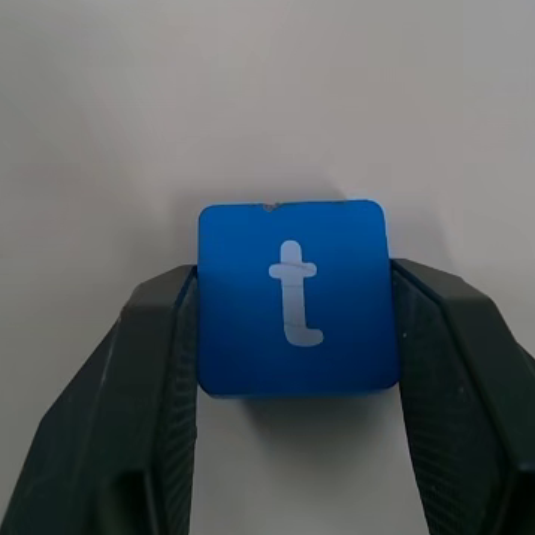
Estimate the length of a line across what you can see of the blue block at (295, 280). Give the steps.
True span ≈ 3.1 cm
Opposite edges: (293, 204), (299, 395)
Span in the image = √((299 − 293)² + (395 − 204)²) = 191 px
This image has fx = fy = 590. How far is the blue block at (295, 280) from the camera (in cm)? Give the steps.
Depth = focal length × true span / span in the image = 590 × 3.1 / 191 = 9.6 cm
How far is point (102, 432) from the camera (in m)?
0.061
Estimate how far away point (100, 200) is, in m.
0.121
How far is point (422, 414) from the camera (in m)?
0.080
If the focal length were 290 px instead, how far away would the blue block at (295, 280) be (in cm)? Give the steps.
Depth = focal length × true span / span in the image = 290 × 3.1 / 191 = 4.7 cm
